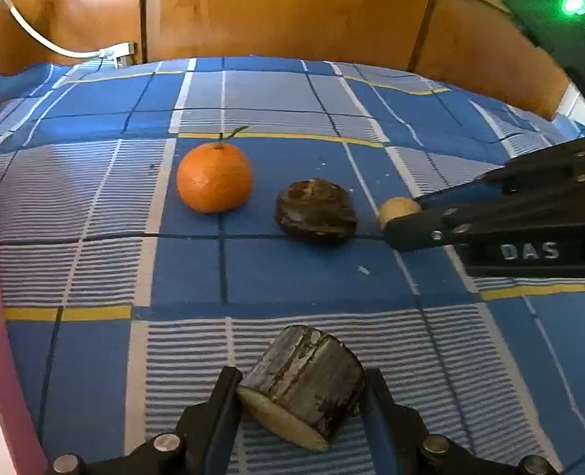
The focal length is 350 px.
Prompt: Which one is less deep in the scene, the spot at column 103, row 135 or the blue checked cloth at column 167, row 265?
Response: The blue checked cloth at column 167, row 265

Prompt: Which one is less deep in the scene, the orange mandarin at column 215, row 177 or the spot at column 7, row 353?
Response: The spot at column 7, row 353

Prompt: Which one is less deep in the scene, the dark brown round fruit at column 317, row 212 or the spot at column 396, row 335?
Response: The spot at column 396, row 335

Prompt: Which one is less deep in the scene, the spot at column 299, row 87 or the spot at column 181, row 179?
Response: The spot at column 181, row 179

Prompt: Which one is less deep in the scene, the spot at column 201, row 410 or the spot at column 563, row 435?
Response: The spot at column 201, row 410

